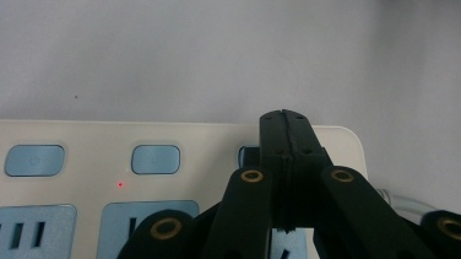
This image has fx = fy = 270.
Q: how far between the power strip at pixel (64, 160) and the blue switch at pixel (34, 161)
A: 1.0 centimeters
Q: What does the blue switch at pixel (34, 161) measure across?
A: 1.1 centimeters
